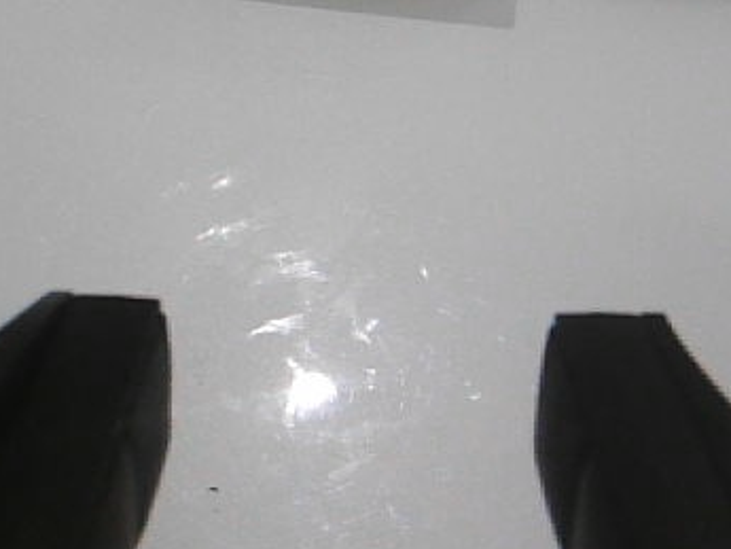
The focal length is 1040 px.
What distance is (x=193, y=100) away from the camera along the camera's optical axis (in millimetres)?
499

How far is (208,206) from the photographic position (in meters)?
0.46

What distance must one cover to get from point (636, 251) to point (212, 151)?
0.638ft

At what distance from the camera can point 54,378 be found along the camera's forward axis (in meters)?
0.10

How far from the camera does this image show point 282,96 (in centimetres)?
50.0

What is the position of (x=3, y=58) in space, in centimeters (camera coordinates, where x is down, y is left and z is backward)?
(-10.9, 18.3, -51.7)

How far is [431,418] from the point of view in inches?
15.62

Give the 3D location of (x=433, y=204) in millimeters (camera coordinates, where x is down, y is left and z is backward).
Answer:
(-31, -30, -458)

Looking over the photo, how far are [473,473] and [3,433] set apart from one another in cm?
30.5

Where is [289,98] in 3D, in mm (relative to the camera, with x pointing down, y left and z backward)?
(-85, 37, -499)

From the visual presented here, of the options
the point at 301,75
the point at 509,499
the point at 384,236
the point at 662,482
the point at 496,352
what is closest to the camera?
the point at 662,482

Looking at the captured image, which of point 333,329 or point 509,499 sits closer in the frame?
point 509,499

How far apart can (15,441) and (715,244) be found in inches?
15.54

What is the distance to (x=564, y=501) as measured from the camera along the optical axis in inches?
4.07

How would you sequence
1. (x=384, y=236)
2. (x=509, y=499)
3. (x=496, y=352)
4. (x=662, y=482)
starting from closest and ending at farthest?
1. (x=662, y=482)
2. (x=509, y=499)
3. (x=496, y=352)
4. (x=384, y=236)

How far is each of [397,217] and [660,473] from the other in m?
0.37

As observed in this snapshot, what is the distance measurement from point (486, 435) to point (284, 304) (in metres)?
0.10

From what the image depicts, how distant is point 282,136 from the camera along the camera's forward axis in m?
0.48

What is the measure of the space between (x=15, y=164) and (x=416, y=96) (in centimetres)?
19.0

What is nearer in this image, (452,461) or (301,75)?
(452,461)

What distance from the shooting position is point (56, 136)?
1.590ft

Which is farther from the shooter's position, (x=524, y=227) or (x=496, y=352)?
(x=524, y=227)

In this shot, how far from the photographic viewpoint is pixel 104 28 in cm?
53.1
